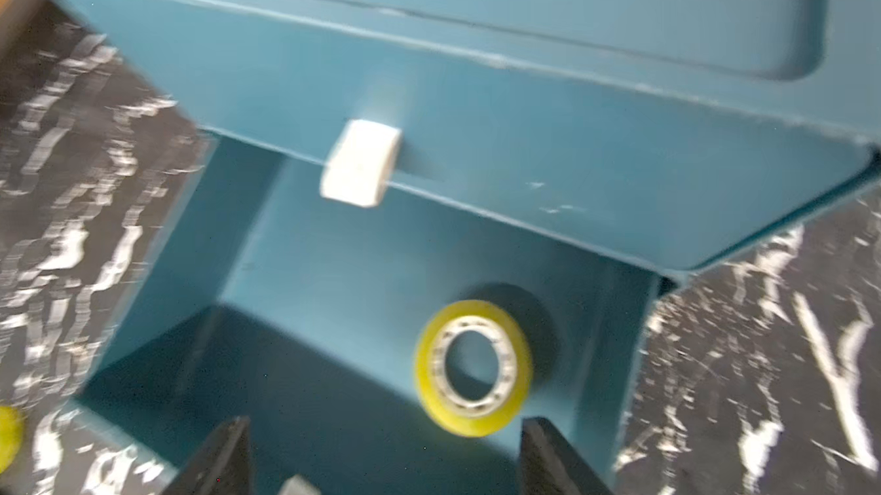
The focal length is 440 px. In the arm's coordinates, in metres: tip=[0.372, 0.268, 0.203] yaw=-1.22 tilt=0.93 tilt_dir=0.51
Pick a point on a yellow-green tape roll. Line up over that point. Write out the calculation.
Yellow-green tape roll: at (473, 366)
Where the gripper would land: (438, 431)
Gap right in the picture ≈ 0.017 m
Gap up in the picture ≈ 0.024 m
Picture right, in the arm's axes = (cos(yaw), sin(yaw)) = (cos(-1.22), sin(-1.22)) = (0.344, -0.939)
Picture up, in the arm's axes = (-sin(yaw), cos(yaw)) = (0.939, 0.344)
Move = gap right × picture right + gap up × picture up = 0.017 × (0.344, -0.939) + 0.024 × (0.939, 0.344) = (0.028, -0.008) m
New position = tip + move = (0.372, 0.268) + (0.028, -0.008) = (0.400, 0.260) m
Distance to move = √(0.028² + (-0.008)²) = 0.029 m
Lined up to begin with (within 0.02 m)? 0.029 ≥ 0.02, so no
